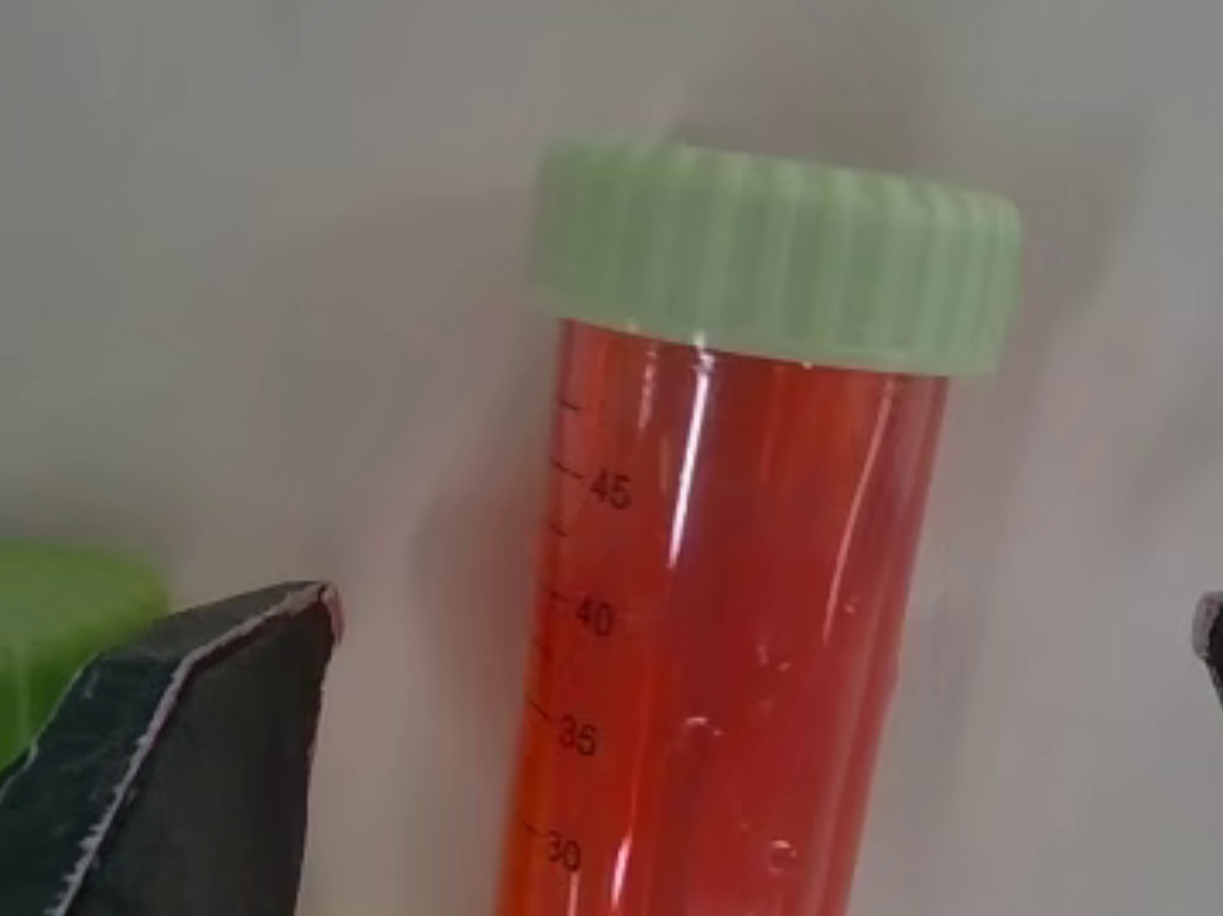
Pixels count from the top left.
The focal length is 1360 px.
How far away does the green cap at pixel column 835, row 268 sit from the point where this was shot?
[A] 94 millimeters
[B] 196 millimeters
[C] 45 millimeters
A

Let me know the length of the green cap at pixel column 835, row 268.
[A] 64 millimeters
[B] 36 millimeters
B

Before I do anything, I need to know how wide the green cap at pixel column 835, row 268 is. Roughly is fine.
13 millimeters.

